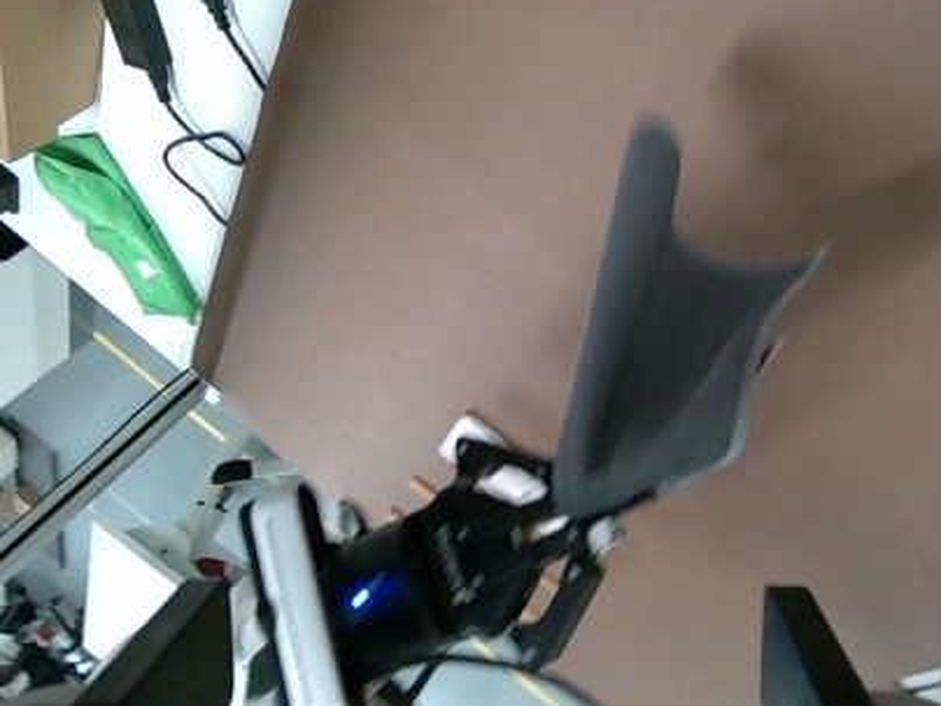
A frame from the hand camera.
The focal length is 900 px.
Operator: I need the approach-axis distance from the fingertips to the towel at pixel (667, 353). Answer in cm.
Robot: Approx. 33 cm.
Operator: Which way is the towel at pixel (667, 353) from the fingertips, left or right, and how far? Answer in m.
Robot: Right: 0.07 m.
